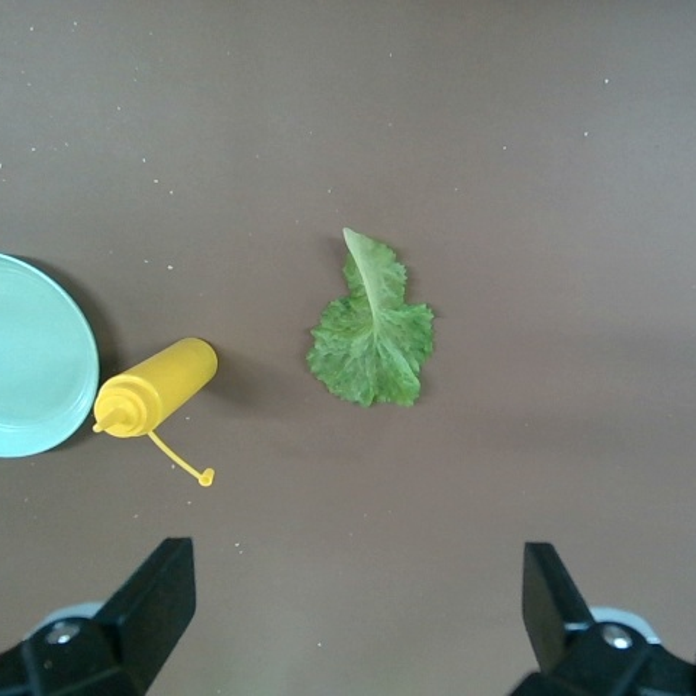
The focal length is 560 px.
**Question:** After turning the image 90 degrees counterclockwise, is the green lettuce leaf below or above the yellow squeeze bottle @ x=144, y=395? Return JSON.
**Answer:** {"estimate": "above"}

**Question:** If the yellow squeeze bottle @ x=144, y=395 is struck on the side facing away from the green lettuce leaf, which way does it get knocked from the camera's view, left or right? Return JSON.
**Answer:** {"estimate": "right"}

